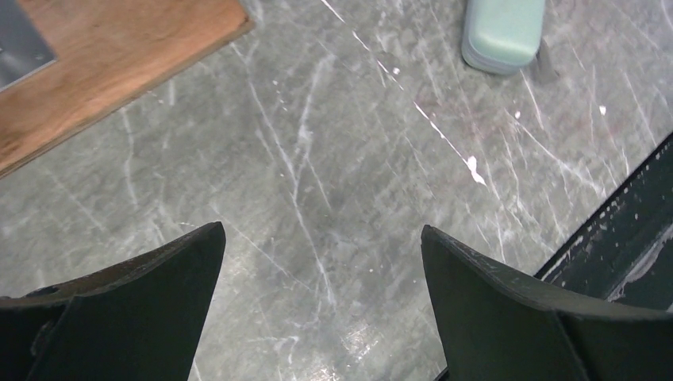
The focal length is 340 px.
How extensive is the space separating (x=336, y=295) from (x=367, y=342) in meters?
0.053

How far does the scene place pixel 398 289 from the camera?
1.091ft

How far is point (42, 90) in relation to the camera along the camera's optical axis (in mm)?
305

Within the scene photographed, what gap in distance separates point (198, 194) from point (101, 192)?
0.283 ft

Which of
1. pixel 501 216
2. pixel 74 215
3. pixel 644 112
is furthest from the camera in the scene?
pixel 644 112

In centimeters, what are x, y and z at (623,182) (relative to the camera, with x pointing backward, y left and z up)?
(-38.3, -32.6, 1.1)

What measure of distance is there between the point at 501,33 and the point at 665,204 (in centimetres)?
27.2

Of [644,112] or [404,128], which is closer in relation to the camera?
[404,128]

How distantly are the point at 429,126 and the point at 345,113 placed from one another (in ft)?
0.295

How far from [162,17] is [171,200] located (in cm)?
17.8

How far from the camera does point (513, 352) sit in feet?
0.238

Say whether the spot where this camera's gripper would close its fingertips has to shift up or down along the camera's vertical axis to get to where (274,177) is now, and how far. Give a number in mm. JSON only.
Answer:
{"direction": "up", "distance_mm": 32}

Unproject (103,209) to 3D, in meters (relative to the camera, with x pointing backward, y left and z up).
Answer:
(-0.310, 0.212, -0.015)

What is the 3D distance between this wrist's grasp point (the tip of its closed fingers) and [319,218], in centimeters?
18.4

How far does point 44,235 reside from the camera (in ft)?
0.986

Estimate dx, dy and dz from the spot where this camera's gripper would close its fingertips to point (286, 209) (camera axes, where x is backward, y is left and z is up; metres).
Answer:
(-0.181, 0.042, 0.002)

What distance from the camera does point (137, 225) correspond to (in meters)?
0.312

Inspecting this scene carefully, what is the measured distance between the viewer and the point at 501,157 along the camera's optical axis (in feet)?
1.196

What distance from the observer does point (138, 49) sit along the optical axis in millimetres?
321

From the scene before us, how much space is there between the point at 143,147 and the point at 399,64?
0.271 meters

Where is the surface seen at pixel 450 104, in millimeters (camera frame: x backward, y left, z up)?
(-366, -123, 95)

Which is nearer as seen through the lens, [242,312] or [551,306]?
[551,306]

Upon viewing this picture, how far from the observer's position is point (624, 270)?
36.0 cm

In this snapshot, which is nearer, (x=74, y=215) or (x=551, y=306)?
(x=551, y=306)

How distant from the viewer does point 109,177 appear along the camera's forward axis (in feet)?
1.030

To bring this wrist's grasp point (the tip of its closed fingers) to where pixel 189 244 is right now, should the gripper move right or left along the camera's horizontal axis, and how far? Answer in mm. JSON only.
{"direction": "left", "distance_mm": 43}

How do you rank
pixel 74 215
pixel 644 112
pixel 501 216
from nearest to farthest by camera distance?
1. pixel 74 215
2. pixel 501 216
3. pixel 644 112
